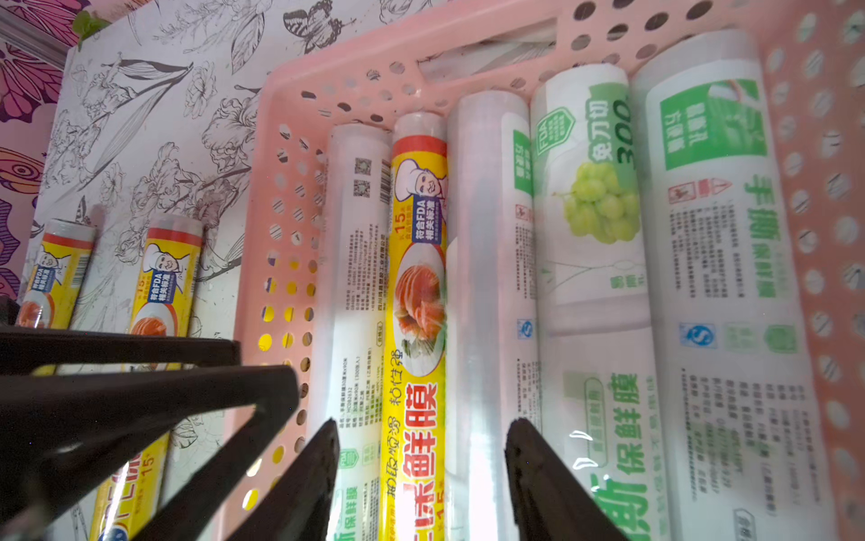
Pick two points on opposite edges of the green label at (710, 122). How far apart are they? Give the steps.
Actual span ≈ 3.0 cm
Opposite edges: (705, 84), (716, 157)
Apparent span = sqrt((716 - 705)^2 + (157 - 84)^2) = 74 px
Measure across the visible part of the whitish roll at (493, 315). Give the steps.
Actual span ≈ 4.4 cm
Opposite edges: (447, 315), (535, 315)
Apparent span = 535 - 447 = 88 px
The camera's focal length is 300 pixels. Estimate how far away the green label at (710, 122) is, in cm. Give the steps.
Depth = focal length * actual span / apparent span = 300 * 3.0 / 74 = 12.2 cm
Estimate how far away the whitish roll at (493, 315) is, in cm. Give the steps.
Depth = focal length * actual span / apparent span = 300 * 4.4 / 88 = 15.0 cm
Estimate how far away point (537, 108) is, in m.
0.161
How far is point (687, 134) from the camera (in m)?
0.128
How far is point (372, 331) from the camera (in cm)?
18.1
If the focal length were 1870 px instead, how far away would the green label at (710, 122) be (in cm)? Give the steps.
Depth = focal length * actual span / apparent span = 1870 * 3.0 / 74 = 75.8 cm
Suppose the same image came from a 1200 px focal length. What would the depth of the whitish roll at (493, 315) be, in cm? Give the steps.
Depth = focal length * actual span / apparent span = 1200 * 4.4 / 88 = 60.0 cm
